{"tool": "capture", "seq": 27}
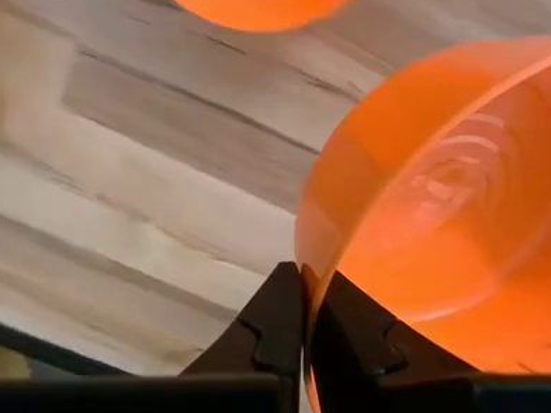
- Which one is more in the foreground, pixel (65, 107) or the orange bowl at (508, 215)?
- The orange bowl at (508, 215) is in front.
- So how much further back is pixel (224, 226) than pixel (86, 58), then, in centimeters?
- About 4.8 centimeters.
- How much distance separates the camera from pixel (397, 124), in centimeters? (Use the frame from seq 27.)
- Approximately 9.5 centimeters.
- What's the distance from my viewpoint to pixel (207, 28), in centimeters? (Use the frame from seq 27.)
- Close to 25.0 centimeters.
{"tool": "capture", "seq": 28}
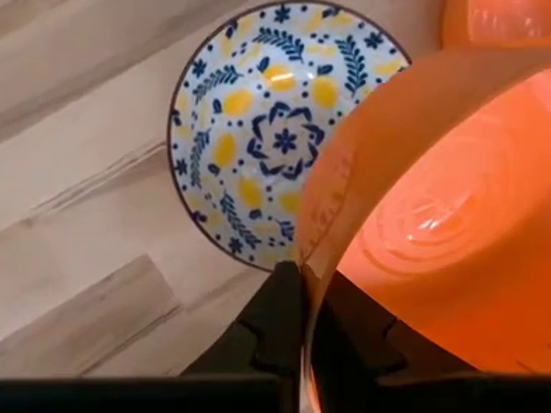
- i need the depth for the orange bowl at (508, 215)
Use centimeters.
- I'd estimate 14.6 centimeters.
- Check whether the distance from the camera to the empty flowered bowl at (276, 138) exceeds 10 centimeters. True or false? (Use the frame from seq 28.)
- True
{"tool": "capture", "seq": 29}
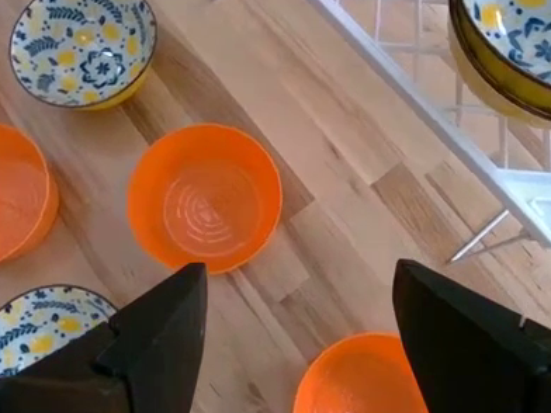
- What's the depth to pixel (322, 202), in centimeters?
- That's 40.0 centimeters.
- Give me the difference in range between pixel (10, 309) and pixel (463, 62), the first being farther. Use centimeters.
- By about 10.9 centimeters.
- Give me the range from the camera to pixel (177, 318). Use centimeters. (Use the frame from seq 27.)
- I'd estimate 33.9 centimeters.
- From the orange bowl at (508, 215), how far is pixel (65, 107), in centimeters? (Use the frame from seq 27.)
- Roughly 24.3 centimeters in a straight line.
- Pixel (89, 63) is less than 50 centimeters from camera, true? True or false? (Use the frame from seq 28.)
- True
